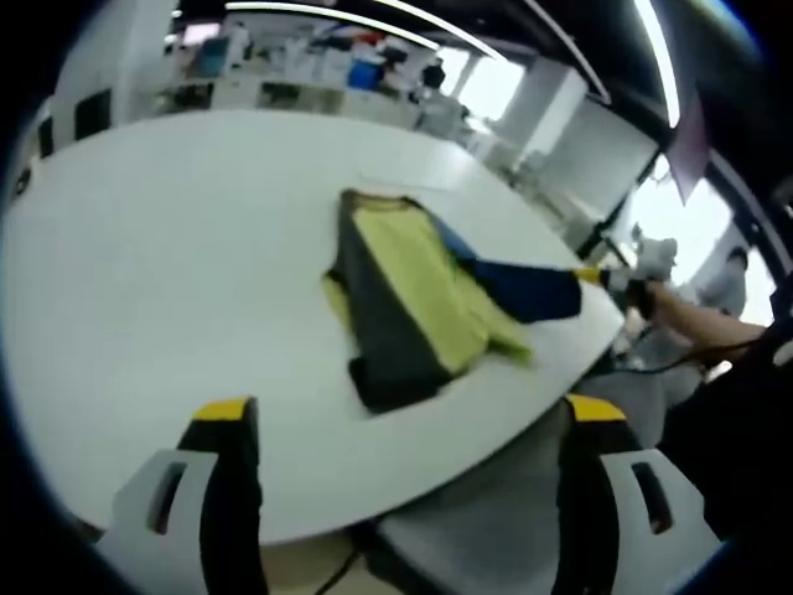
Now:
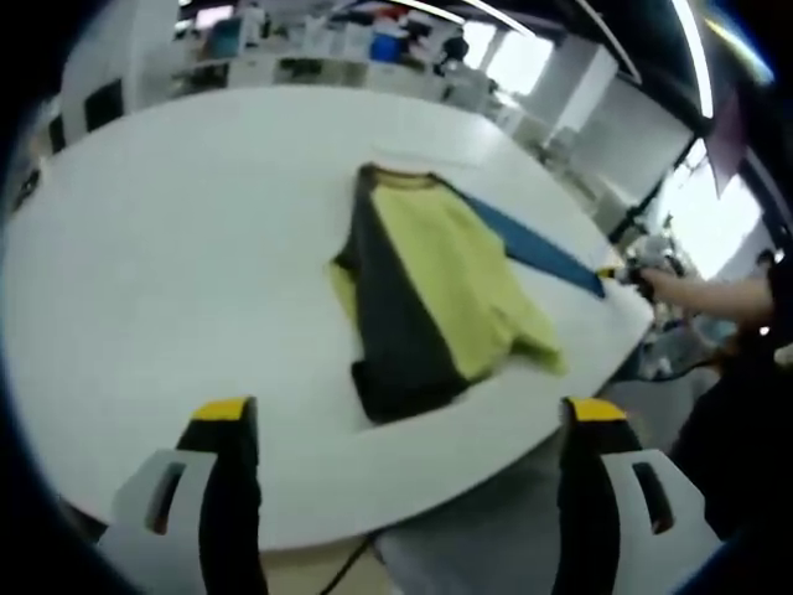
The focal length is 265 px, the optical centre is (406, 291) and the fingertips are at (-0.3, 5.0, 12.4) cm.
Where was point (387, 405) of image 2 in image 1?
[381, 398]
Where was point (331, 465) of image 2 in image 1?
[332, 454]
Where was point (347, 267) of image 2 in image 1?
[338, 280]
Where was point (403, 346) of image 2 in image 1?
[393, 345]
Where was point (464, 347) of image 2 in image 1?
[446, 346]
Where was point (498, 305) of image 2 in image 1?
[474, 310]
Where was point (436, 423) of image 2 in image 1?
[425, 413]
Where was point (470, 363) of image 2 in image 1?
[452, 360]
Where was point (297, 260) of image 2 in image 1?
[293, 274]
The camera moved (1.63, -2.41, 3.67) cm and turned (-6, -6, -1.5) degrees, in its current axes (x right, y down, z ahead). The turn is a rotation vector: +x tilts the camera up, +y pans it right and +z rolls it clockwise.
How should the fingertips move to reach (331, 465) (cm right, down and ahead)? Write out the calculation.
Match in image 1: (332, 454)
Lens distortion: too large to triangulate
Depth by eye ≈ 18.4 cm
Right of the camera ≈ -6.5 cm
Down from the camera ≈ 15.0 cm
Offset = (right, down, depth) − fingertips = (-6.5, 15.0, 18.4) − (-0.3, 5.0, 12.4) = (-6.2, 10.0, 6.0) cm
Would the fingertips close on that exact spot? no
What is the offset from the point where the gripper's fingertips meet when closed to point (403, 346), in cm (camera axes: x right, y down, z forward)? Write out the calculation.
Match in image 1: (393, 345)
Lens distortion: small
Without the rotation = (393, 345) rotated by (6, 6, 1.5) degrees = (420, 317)
Shift in y = 317 − 346 = -29 px
Pixels from centre = 317 − 291 = 26 px
Depth = (focal length × move down − pixels from centre × move ahead) / shift = (265 × (-2.41) − 26 × 3.67) / (-29) = (-638.65 − 95.42) / (-29) = -734.07 / (-29) = 25.3 cm
Right of the camera = (x − centre x) × depth / focal length = (403 − 406) × 25.3 / 265 = -0.3 cm
Down from the camera = (y − centre y) × depth / focal length = (346 − 291) × 25.3 / 265 = 5.3 cm
Offset = (right, down, depth) − fingertips = (-0.3, 5.3, 25.3) − (-0.3, 5.0, 12.4) = (0.0, 0.3, 12.9) cm
Would the fingertips close on that exact spot? no
